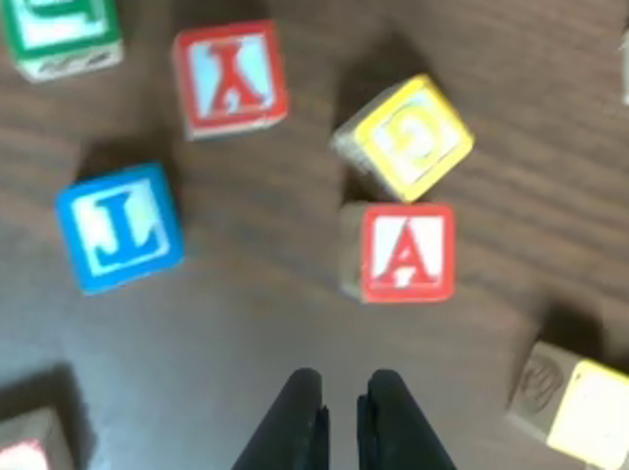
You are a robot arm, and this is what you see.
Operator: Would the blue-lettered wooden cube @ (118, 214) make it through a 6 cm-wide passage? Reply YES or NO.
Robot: YES
